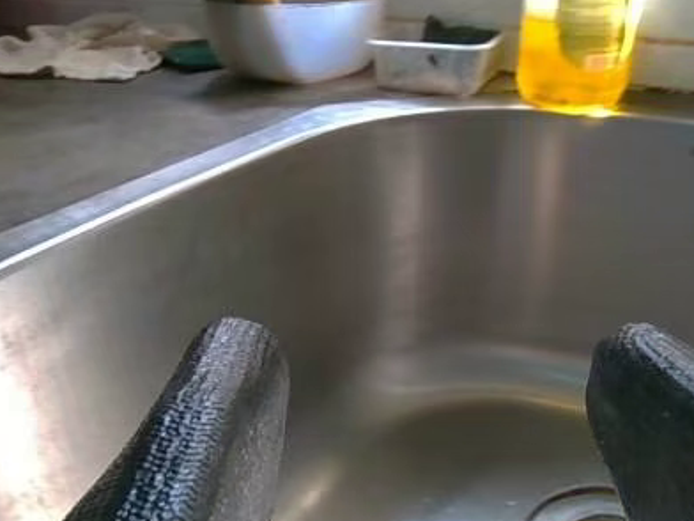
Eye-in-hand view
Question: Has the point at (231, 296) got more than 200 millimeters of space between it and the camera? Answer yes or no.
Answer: yes

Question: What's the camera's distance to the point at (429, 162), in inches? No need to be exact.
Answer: 17

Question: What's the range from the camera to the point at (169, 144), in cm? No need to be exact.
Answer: 38

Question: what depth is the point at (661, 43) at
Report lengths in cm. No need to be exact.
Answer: 45

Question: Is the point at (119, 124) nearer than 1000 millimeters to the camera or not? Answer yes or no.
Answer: yes

